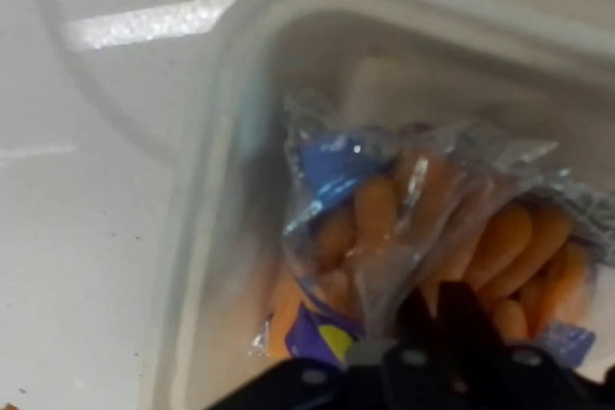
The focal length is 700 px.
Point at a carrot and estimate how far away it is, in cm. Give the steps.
Location: (549, 220)
Endpoints: (503, 296), (560, 210)
Apparent size = sqrt((560 - 503)^2 + (296 - 210)^2) = 103 px
Actual size ≈ 2.5 cm
Depth = focal length * actual size / apparent size = 700 * 2.5 / 103 = 17.0 cm
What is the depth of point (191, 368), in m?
0.245
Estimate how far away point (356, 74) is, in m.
0.177
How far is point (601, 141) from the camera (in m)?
0.170
